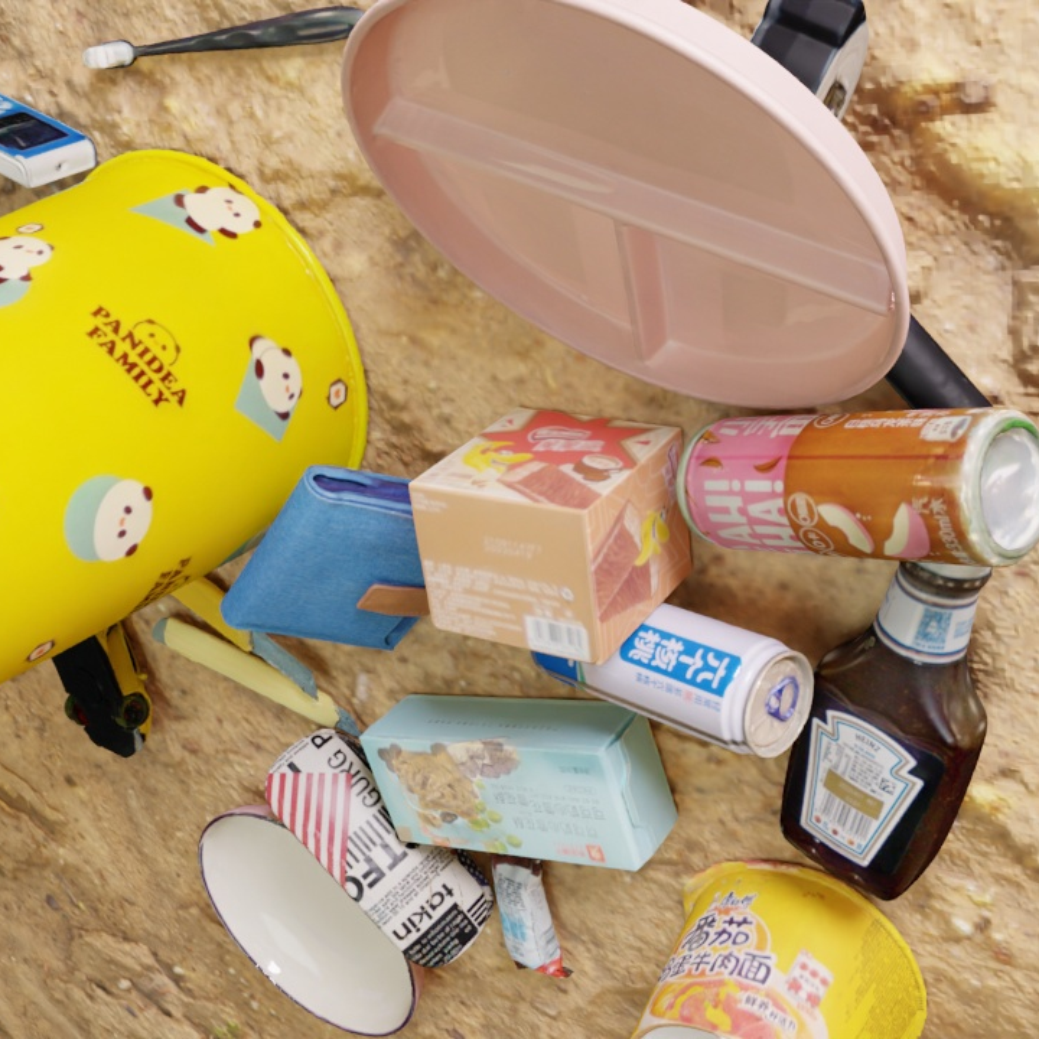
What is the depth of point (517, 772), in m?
0.712
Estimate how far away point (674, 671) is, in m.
0.595
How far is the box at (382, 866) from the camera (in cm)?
82.8
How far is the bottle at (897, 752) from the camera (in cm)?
58.5
